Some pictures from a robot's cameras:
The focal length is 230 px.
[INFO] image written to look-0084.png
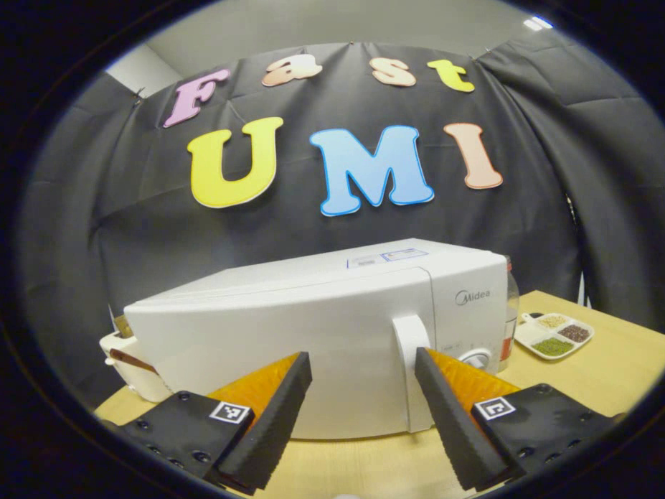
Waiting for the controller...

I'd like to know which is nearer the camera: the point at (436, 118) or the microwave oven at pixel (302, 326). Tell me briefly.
The microwave oven at pixel (302, 326).
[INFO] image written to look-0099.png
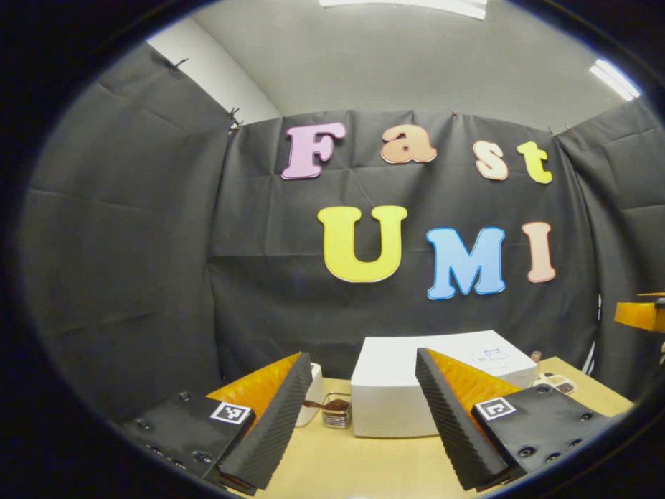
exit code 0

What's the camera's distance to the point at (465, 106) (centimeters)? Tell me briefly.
Its depth is about 166.9 cm.
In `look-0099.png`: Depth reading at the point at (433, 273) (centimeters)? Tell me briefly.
It's 80.7 cm away.
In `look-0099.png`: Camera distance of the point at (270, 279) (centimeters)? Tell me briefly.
It's about 87.0 cm away.
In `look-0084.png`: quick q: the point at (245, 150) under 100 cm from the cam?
Yes
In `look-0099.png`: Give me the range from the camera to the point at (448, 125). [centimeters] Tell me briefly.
I'd estimate 88.3 cm.
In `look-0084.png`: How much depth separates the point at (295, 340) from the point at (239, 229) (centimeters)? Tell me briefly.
About 44.5 cm further away.
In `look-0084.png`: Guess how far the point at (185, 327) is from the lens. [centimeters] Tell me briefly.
Approximately 18.4 cm.
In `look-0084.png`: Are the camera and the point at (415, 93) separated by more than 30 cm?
Yes
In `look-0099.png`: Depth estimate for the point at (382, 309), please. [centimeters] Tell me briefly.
Around 81.5 cm.
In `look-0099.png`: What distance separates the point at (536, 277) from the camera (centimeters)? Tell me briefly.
That's 71.3 cm.
